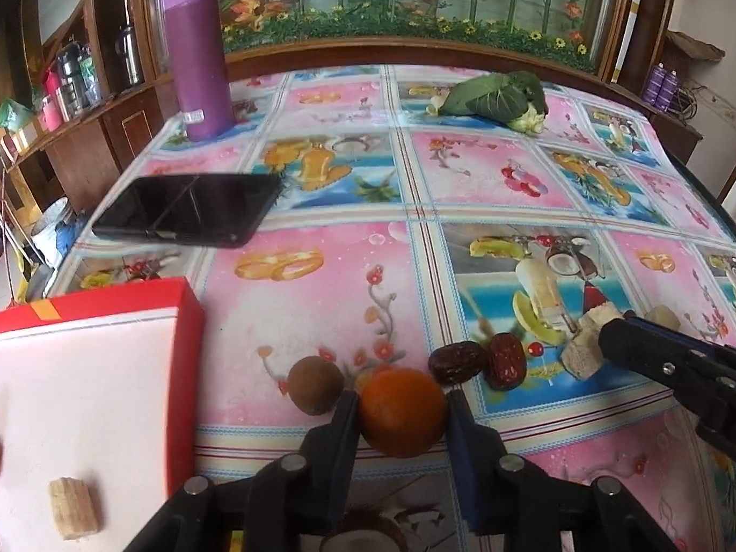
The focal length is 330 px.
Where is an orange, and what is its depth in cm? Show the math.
Location: (403, 412)
Endpoints: (359, 412), (446, 412)
Apparent size = 446 - 359 = 87 px
True size ≈ 2.9 cm
Distance from the camera = focal length * true size / apparent size = 330 * 2.9 / 87 = 11.0 cm
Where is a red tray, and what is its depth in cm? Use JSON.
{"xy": [186, 316], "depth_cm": 12.8}
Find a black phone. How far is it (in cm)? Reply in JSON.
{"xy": [189, 213], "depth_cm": 18.9}
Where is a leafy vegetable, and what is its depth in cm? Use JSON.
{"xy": [495, 98], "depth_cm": 30.3}
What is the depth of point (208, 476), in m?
0.111
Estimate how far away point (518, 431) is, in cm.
13.3
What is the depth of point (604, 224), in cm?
22.9
